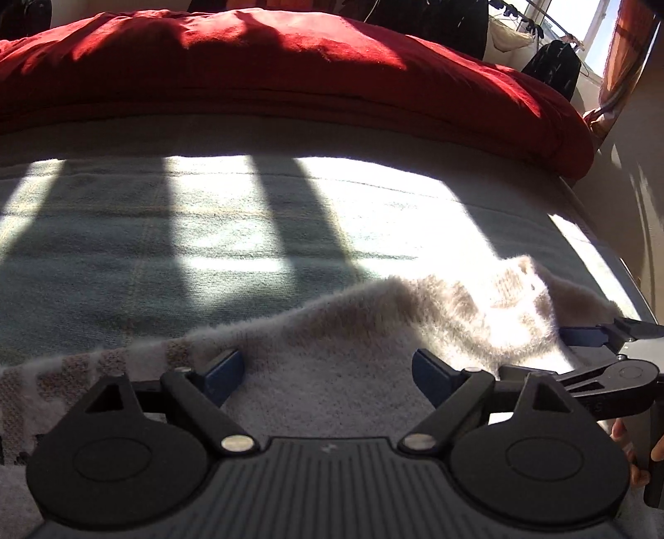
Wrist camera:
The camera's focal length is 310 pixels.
**Point column 570, row 246: how much farther than point column 130, row 258?**
About 0.188 m.

**Any idea how far point column 242, row 236 is from the red duvet at column 291, row 75?**
They're about 0.269 m apart.

**Of point column 149, row 217 and point column 401, row 160, which sits deeper in the scene?**
Probably point column 401, row 160.

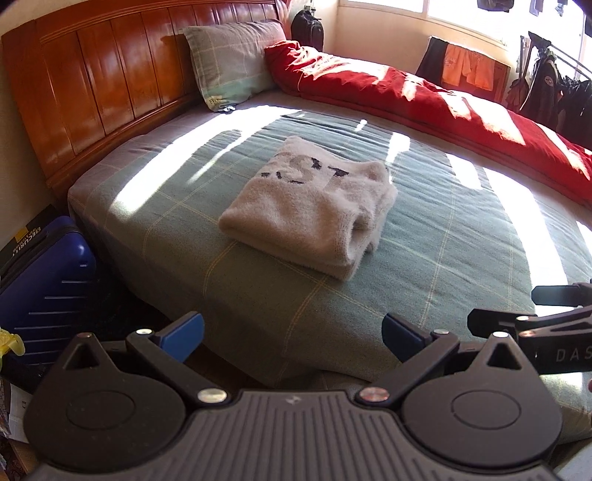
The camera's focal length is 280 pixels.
**The wooden headboard at column 111, row 81: how much farther than the green checked bedspread at column 444, row 241?**
About 0.131 m.

**Any idea how far the red duvet at column 444, row 104 is from the wooden headboard at column 111, row 81?**
They're about 1.118 m apart.

**Of point column 464, row 47 and the checked pillow at column 233, row 63, which sits deeper in the scene?**
Probably point column 464, row 47.

